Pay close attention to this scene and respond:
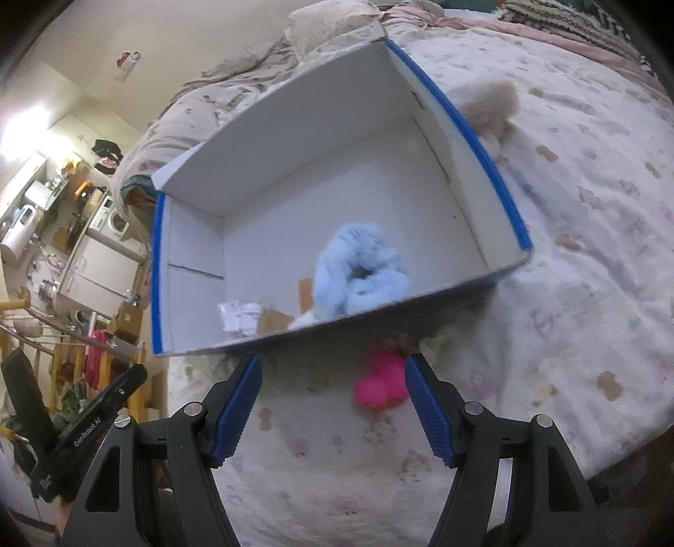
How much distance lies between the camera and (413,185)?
0.808 ft

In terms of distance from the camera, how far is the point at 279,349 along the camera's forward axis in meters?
0.281

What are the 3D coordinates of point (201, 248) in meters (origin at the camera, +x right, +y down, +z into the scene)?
(-0.189, -0.061, 0.329)

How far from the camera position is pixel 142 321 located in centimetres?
172.4

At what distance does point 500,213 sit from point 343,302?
0.430ft

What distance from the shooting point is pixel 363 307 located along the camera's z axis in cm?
20.0

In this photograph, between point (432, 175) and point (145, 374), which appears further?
point (432, 175)

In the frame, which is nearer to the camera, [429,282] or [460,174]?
[460,174]

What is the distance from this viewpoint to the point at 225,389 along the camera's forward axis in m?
0.086

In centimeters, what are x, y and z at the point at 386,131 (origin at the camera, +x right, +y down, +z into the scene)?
(6.2, -19.5, 26.8)

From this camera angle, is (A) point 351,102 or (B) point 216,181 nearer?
(A) point 351,102

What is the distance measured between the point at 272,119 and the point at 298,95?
4.1 cm

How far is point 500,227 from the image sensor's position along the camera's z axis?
129 mm

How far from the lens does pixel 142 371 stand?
185 millimetres

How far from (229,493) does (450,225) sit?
39.4cm

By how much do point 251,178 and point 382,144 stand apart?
0.177 meters

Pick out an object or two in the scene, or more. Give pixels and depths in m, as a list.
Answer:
- light blue plush (360, 269): 0.222 m
- pink toy (381, 384): 0.177 m

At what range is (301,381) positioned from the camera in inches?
9.98
